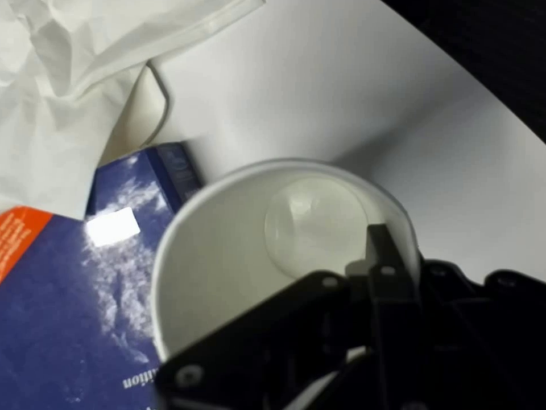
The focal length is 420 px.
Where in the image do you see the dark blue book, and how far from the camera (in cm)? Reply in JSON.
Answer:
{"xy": [46, 308], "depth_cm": 24.3}

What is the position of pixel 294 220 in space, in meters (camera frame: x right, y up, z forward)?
(0.012, -0.008, 0.218)

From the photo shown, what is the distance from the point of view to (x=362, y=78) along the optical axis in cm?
23.2

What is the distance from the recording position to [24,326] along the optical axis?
0.812ft

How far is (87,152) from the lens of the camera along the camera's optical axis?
22.7 centimetres

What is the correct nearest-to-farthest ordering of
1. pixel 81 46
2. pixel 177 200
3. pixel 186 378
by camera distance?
pixel 186 378 < pixel 177 200 < pixel 81 46

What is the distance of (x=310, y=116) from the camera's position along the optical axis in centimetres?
24.1

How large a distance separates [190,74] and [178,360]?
0.193m

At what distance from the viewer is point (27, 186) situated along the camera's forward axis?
23.1cm

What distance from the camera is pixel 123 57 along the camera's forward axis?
0.782 ft

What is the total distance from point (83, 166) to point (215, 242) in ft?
0.297

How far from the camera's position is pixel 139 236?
226mm

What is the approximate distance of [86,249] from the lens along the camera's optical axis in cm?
23.2

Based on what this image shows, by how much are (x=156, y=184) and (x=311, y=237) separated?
8.4 centimetres

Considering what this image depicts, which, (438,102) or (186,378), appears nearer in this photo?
(186,378)

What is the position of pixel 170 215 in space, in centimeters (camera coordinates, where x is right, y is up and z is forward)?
(-5.3, -0.5, 22.2)

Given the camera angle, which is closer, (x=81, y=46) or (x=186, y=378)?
(x=186, y=378)

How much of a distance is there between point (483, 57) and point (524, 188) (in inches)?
34.58
